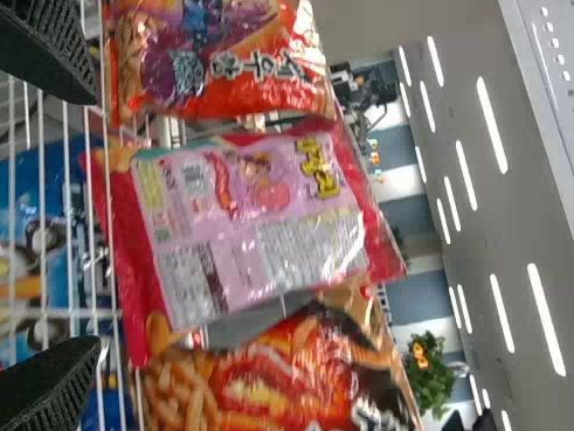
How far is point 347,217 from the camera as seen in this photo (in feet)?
1.295

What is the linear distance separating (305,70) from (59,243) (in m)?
0.268

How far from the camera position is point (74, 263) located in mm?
393

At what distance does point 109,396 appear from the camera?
373 millimetres

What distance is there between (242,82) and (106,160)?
134 mm

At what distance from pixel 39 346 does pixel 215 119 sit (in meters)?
0.247

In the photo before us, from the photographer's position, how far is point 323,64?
44.4 centimetres

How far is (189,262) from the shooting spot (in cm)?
34.4

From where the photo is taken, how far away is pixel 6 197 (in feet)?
1.308

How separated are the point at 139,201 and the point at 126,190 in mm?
15

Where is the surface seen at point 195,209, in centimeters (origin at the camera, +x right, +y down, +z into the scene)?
(-7.1, -0.5, 35.7)

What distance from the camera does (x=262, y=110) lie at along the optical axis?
0.416 m

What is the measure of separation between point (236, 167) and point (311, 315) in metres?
0.135

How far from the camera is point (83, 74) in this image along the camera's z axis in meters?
0.137

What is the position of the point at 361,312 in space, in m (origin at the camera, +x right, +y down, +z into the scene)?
(0.057, 0.075, 0.355)

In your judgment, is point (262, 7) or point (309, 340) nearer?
point (309, 340)

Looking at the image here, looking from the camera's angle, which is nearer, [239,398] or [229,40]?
[239,398]

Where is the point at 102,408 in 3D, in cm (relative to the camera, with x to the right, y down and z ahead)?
(-14.8, 15.4, 36.3)

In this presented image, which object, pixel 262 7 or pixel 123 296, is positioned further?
pixel 262 7

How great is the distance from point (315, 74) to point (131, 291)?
0.827 feet

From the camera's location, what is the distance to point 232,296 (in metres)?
0.345
